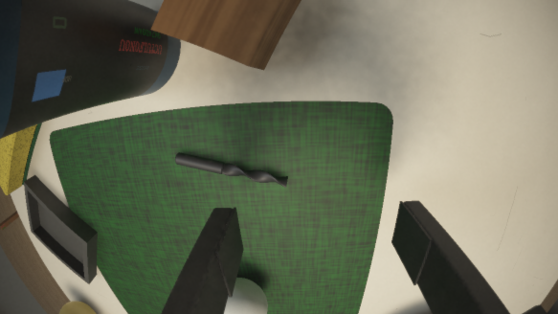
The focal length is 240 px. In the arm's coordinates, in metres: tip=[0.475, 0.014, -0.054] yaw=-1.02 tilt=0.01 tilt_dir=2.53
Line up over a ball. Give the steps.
Ball: at (245, 307)
Going straight down, the gripper lands at: (313, 185)
Offset right in the image ~ -0.045 m
Offset up in the image ~ -0.072 m
Image right, in the arm's axes = (cos(yaw), sin(yaw)) = (cos(-1.02), sin(-1.02)) = (0.523, -0.852)
Image up, in the arm's axes = (-sin(yaw), cos(yaw)) = (0.852, 0.523)
Move = offset right * image right + offset up * image up = -0.045 * (0.523, -0.852) + (-0.072) * (0.852, 0.523) = (-0.085, 0.001) m
Goal = tip + move = (0.475, 0.014) + (-0.085, 0.001) = (0.390, 0.015) m
Distance to move = sqrt((-0.085)**2 + 0.001**2) = 0.085 m
Lined up before the move (within 0.02 m)? 0.085 >= 0.02, so no
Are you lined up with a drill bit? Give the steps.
Drill bit: at (227, 168)
Going straight down, the gripper lands at: (313, 185)
Offset right in the image ~ -0.048 m
Offset up in the image ~ 0.014 m
Image right, in the arm's axes = (cos(yaw), sin(yaw)) = (cos(-1.02), sin(-1.02)) = (0.523, -0.852)
Image up, in the arm's axes = (-sin(yaw), cos(yaw)) = (0.852, 0.523)
Move = offset right * image right + offset up * image up = -0.048 * (0.523, -0.852) + 0.014 * (0.852, 0.523) = (-0.013, 0.048) m
Goal = tip + move = (0.475, 0.014) + (-0.013, 0.048) = (0.462, 0.062) m
Distance to move = sqrt((-0.013)**2 + 0.048**2) = 0.050 m
Lined up (within 0.02 m)? 0.050 >= 0.02, so no
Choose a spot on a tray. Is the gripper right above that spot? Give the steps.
Tray: at (57, 233)
Going straight down, the gripper lands at: (313, 185)
Offset right in the image ~ -0.268 m
Offset up in the image ~ -0.054 m
Image right, in the arm's axes = (cos(yaw), sin(yaw)) = (cos(-1.02), sin(-1.02)) = (0.523, -0.852)
Image up, in the arm's axes = (-sin(yaw), cos(yaw)) = (0.852, 0.523)
Move = offset right * image right + offset up * image up = -0.268 * (0.523, -0.852) + (-0.054) * (0.852, 0.523) = (-0.186, 0.200) m
Goal = tip + move = (0.475, 0.014) + (-0.186, 0.200) = (0.289, 0.214) m
Distance to move = sqrt((-0.186)**2 + 0.200**2) = 0.273 m
Lined up (within 0.02 m)? 0.273 >= 0.02, so no
